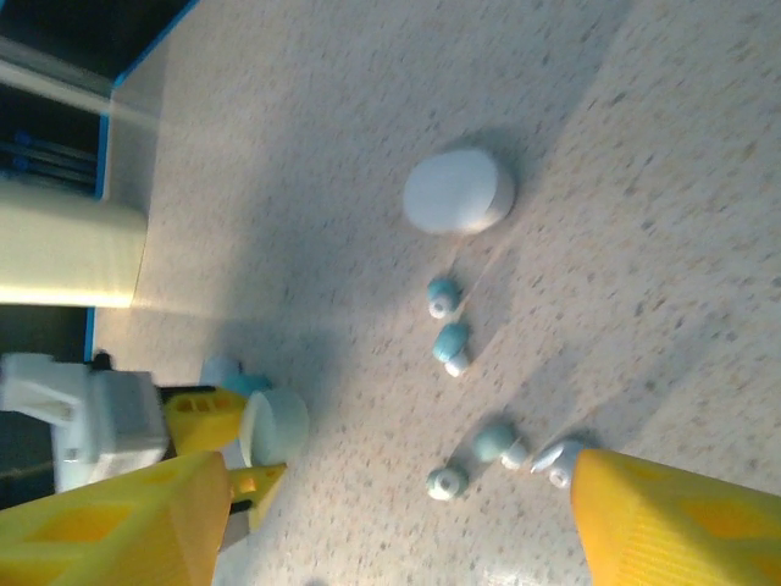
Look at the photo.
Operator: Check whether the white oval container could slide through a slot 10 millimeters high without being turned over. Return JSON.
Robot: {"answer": false}
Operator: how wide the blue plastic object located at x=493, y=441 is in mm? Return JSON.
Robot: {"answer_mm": 15}
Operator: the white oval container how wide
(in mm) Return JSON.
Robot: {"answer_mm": 42}
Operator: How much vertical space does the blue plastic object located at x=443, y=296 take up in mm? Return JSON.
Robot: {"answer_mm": 18}
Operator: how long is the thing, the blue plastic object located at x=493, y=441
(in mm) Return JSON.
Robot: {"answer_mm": 23}
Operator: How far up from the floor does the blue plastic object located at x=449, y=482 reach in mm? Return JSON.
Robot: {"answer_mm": 20}
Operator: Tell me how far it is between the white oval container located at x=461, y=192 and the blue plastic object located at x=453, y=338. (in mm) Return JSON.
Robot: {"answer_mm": 75}
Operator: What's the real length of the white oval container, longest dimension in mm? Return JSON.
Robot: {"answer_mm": 60}
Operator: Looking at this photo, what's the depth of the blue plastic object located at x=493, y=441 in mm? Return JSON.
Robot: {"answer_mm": 229}
